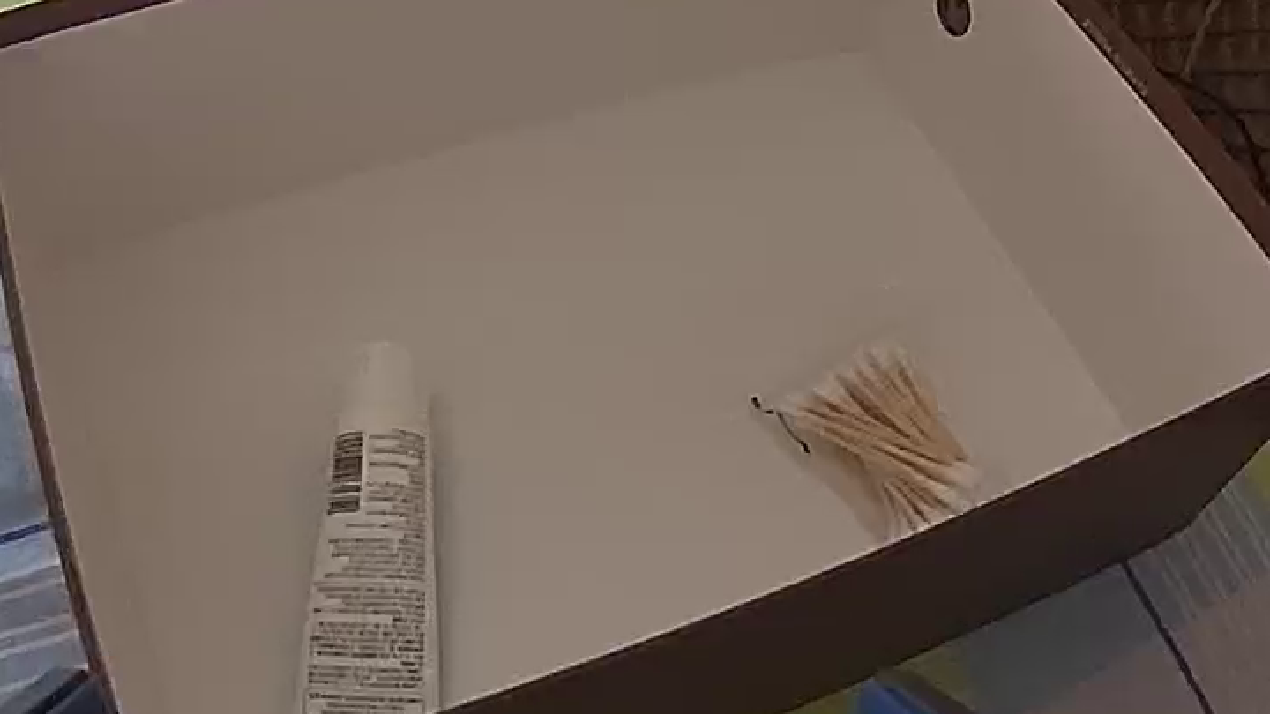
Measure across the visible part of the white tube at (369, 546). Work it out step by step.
Actual span: about 3.4 cm
Edges: (318, 546), (433, 546)
Apparent span = 433 - 318 = 115 px
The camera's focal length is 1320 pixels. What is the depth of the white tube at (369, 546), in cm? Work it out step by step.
Depth = focal length * actual span / apparent span = 1320 * 3.4 / 115 = 39.0 cm
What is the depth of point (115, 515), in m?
0.406
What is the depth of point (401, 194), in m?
0.480
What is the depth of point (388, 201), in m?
0.478
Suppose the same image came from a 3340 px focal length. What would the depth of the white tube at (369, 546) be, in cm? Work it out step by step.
Depth = focal length * actual span / apparent span = 3340 * 3.4 / 115 = 98.7 cm
